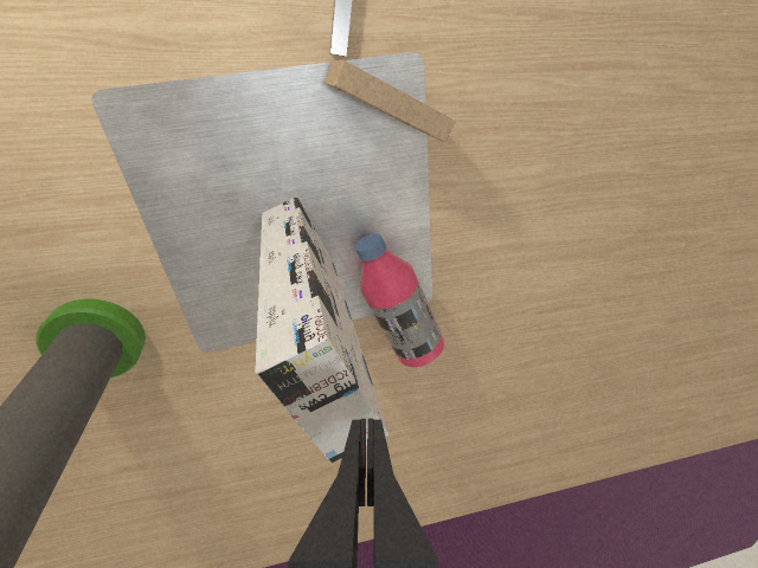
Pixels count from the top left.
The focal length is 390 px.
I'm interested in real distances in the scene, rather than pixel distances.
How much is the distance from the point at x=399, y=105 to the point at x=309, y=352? 22.0 centimeters
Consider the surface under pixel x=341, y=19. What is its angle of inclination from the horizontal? 0°
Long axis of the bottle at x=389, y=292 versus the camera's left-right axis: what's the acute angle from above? 67°
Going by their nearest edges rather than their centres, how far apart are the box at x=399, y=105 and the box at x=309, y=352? 10.5 centimeters
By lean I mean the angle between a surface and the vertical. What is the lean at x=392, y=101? 90°
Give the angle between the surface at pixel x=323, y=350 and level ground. 1°
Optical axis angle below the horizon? 58°
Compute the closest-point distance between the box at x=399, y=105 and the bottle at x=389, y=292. 10.5 centimeters
